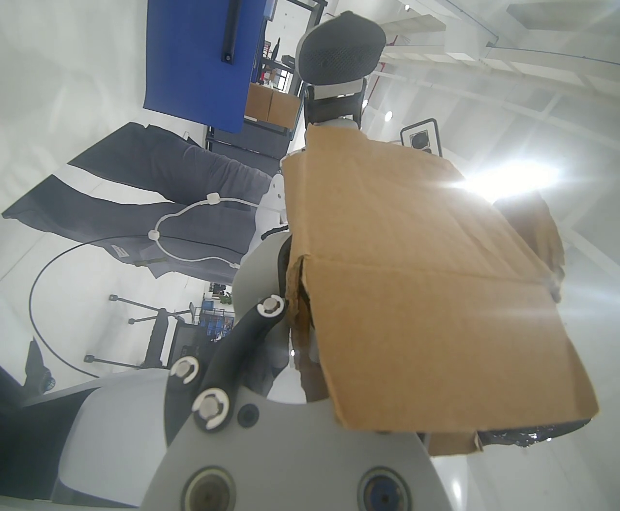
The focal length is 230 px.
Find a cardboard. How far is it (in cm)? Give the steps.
Location: (268, 105)
Edge pixels: (268, 121), (276, 90)
Span in pixels = √((276 − 268)² + (121 − 90)²) = 32 px
Physical span ≈ 8.4 cm
Depth = focal length × physical span / span in pixels = 230 × 8.4 / 32 = 60.4 cm
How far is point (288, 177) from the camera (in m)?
0.120
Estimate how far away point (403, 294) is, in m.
0.073
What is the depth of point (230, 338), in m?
0.076
